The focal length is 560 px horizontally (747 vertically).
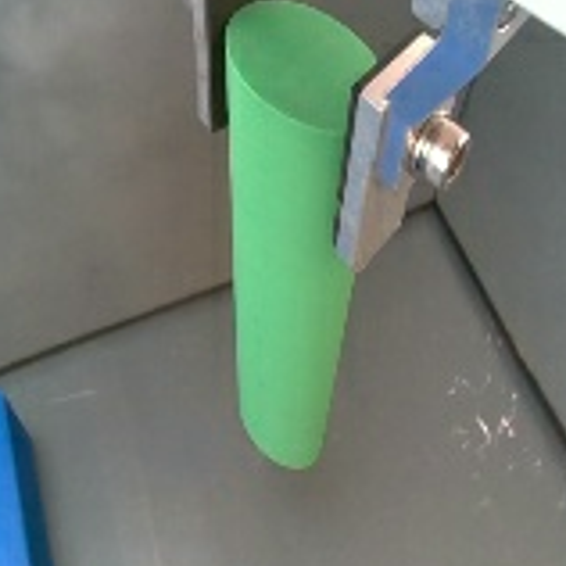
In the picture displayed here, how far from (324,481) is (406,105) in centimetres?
25.8

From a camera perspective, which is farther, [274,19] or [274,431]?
[274,431]

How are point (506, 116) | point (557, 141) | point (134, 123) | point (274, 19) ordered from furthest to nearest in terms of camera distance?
point (506, 116) > point (557, 141) > point (134, 123) > point (274, 19)

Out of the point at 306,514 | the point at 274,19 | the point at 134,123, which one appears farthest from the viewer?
the point at 134,123

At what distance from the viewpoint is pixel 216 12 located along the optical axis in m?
0.141

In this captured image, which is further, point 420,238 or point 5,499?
point 420,238

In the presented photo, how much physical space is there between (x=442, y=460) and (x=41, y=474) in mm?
243

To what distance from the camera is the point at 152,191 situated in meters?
0.364

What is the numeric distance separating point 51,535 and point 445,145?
0.293 meters

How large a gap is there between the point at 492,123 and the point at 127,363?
0.939 feet

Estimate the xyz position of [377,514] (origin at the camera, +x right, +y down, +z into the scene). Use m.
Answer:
(0.055, 0.102, 0.332)

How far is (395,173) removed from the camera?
11.4 cm

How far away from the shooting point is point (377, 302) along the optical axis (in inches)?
15.67

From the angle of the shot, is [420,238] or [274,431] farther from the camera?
[420,238]

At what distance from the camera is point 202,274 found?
38.2 cm

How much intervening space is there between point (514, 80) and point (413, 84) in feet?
1.104

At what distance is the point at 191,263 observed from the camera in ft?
1.242

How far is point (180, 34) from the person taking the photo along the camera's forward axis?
0.354 meters

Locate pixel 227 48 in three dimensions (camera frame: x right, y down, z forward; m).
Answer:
(-0.014, -0.043, 0.137)

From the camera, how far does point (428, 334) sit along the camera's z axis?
15.27 inches

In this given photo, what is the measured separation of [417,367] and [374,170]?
27.7cm

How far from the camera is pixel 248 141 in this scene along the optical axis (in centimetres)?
13.8

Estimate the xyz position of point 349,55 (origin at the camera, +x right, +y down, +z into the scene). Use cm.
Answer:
(1.7, -4.3, 14.3)
